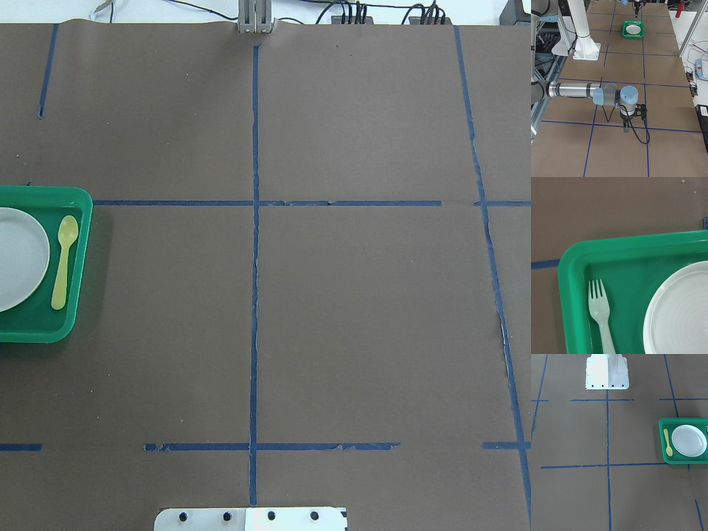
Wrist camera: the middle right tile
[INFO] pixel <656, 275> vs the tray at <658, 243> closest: the tray at <658, 243>
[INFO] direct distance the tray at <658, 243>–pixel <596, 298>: 10.6 cm
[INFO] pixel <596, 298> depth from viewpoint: 22.4 cm
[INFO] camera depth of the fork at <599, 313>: 22.2 cm
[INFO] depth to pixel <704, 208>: 24.1 cm
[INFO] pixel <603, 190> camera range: 23.7 cm
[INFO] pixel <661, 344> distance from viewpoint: 21.9 cm
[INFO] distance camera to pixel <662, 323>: 22.1 cm
